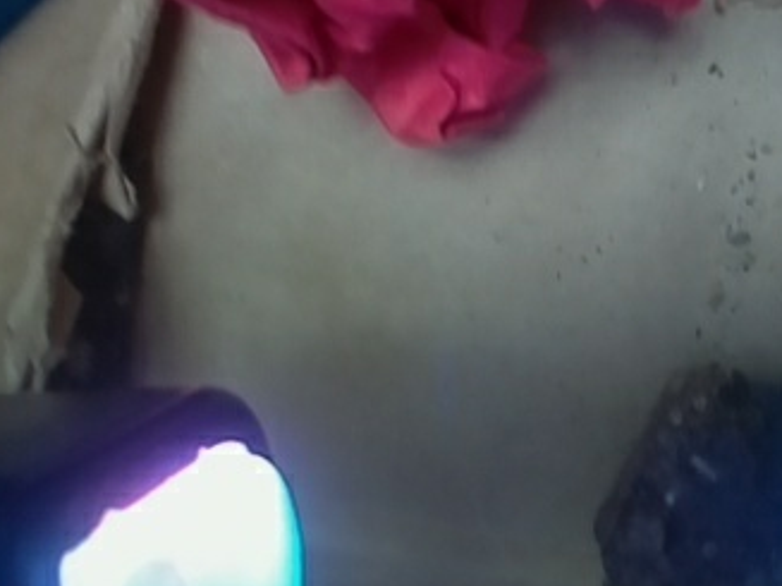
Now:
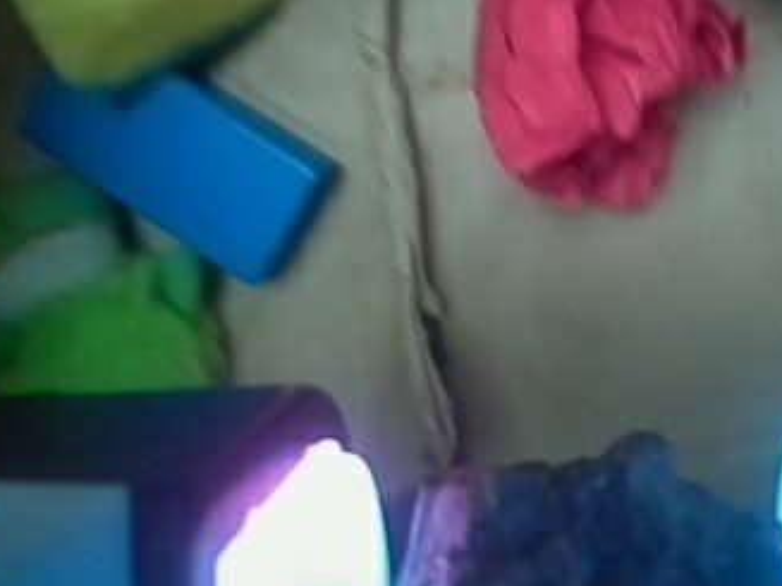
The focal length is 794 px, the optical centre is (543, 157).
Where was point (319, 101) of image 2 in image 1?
out of view
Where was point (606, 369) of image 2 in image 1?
[360, 388]
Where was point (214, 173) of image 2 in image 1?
out of view
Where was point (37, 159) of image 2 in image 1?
out of view
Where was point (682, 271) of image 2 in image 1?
[519, 290]
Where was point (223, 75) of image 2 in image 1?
out of view
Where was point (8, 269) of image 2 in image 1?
out of view
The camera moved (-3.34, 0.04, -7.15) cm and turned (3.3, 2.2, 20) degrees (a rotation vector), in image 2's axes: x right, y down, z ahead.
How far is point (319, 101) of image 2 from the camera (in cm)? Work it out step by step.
In image 1: out of view, so can't triangulate
Depth by eye ≈ 18.8 cm
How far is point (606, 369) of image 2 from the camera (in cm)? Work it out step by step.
In image 1: (360, 388)
Lens distortion: small
Without the rotation = (360, 388) rotated by (-3.3, -2.2, -20) degrees = (425, 495)
Disparity in x = 425 - 606 = -181 px
Pixels from centre = 425 - 543 = -118 px
Depth = (focal length * move right - pixels from centre * move ahead) / disparity = (794 * (-3.34) - (-118) * (-7.15)) / (-181) = (-2651.96 - 843.7) / (-181) = -3495.66 / (-181) = 19.3 cm
